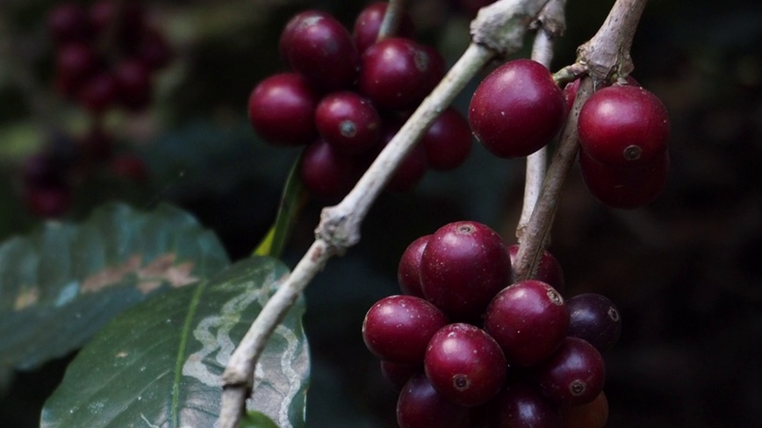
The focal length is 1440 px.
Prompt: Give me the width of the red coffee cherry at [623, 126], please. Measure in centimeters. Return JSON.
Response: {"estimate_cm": 1.3}

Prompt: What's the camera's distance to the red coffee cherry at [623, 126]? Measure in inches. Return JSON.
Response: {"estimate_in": 7.8}

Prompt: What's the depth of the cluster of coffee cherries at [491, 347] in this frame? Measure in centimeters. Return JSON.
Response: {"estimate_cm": 20.0}

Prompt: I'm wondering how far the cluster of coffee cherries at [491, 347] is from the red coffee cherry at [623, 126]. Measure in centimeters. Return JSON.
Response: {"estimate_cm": 3.6}

